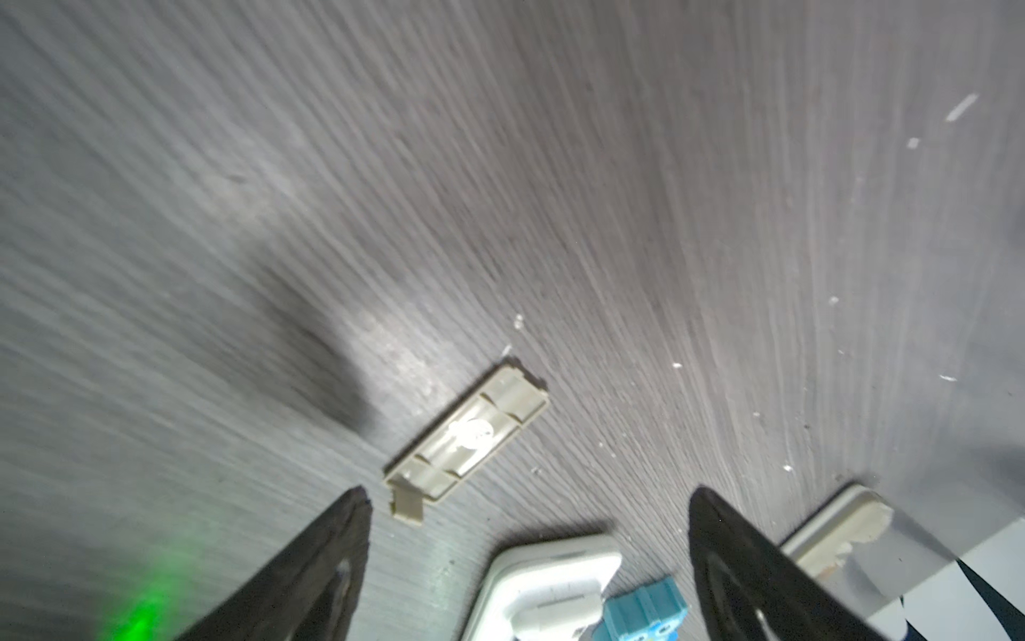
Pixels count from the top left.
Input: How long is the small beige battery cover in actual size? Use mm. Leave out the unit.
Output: 59
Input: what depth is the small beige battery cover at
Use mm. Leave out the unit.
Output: 117
